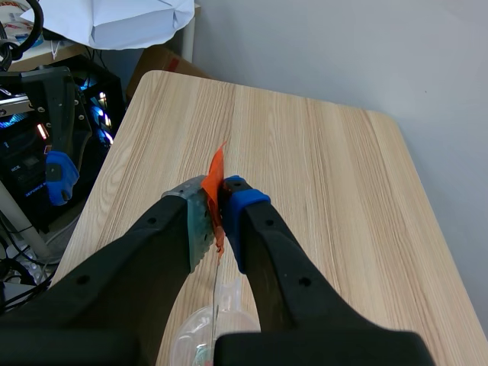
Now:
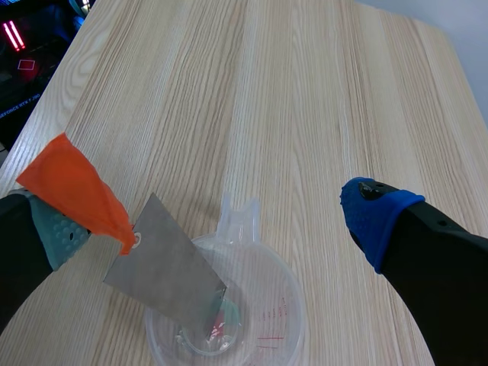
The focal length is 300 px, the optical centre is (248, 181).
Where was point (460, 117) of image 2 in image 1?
[405, 191]
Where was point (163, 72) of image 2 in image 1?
[172, 176]
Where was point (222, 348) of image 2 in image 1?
out of view
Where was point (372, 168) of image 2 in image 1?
[333, 241]
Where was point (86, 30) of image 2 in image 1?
[115, 148]
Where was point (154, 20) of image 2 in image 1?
[163, 135]
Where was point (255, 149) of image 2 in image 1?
hidden
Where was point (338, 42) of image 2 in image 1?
[305, 137]
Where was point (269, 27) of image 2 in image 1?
[250, 130]
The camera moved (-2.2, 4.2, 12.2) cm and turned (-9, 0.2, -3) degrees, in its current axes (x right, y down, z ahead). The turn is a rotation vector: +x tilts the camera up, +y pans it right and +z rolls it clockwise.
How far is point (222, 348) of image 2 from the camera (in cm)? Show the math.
Same point in image 1: out of view, so can't triangulate
Depth ~ 24.0 cm
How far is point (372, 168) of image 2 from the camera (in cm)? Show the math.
Same point in image 1: (333, 241)
Lens distortion: small
Corrected for the turn = (333, 241) rotated by (9, -0.2, 3) degrees = (328, 197)
Disparity in x = 328 - 372 = -44 px
Pixels from centre = 328 - 248 = 80 px
Depth = (focal length * move right - pixels from centre * move ahead) / disparity = (300 * (-2.2) - 80 * 12.2) / (-44) = (-660 - 976) / (-44) = -1636 / (-44) = 37.2 cm
